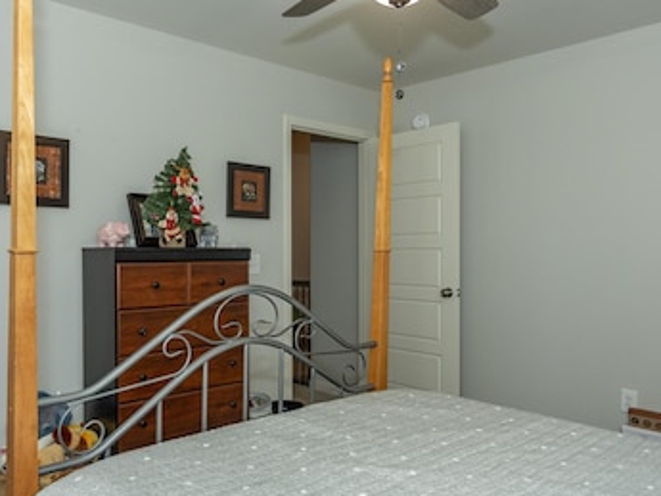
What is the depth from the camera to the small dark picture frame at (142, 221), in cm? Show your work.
Edges: (134, 192), (148, 246)
True size parallel to the image plane: about 30.5 cm
Size in pixels = sqrt((148 - 134)^2 + (246 - 192)^2) = 56 px
Focal length: about 600 px
Depth = focal length * true size / size in pixels = 600 * 30.5 / 56 = 326.8 cm
